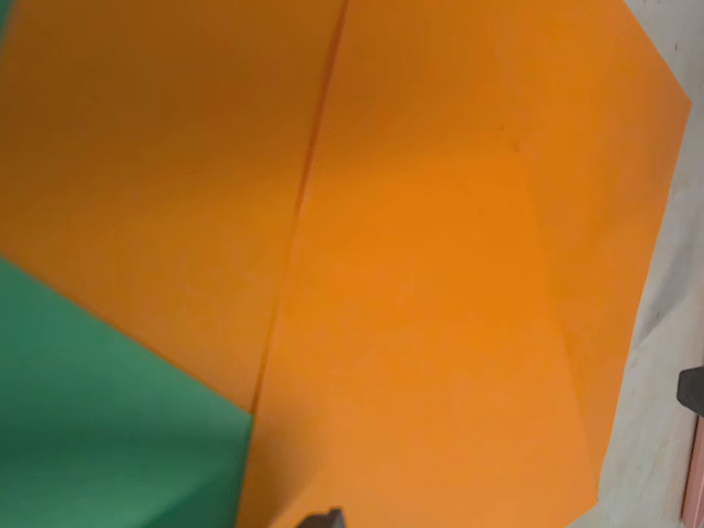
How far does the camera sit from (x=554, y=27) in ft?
0.389

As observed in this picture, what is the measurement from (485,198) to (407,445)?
0.060 meters

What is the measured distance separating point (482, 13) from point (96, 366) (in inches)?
3.50

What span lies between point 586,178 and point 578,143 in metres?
0.015

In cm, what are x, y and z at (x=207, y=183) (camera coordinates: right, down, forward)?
(-1.9, -1.1, 8.0)

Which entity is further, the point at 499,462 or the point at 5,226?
the point at 499,462

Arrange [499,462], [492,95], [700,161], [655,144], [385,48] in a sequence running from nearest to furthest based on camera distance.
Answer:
1. [385,48]
2. [492,95]
3. [499,462]
4. [655,144]
5. [700,161]

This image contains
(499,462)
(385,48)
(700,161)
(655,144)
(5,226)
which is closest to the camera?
(5,226)

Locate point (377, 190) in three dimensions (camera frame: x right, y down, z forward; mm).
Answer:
(6, -13, 98)

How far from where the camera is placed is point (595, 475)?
23.4 centimetres

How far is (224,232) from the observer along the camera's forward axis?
0.083 meters

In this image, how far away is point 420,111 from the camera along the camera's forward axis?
99 millimetres

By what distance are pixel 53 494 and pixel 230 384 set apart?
2.3 centimetres

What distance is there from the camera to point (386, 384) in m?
0.115

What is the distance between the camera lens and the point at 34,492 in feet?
0.258

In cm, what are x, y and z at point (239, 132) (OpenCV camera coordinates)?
(-1.5, -1.8, 8.0)

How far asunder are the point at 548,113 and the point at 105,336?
0.351 feet

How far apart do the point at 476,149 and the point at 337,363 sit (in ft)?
0.175

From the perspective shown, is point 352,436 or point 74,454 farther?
point 352,436

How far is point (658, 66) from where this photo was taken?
16.5cm

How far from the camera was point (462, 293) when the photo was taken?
124mm

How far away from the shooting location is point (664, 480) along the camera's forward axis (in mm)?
350
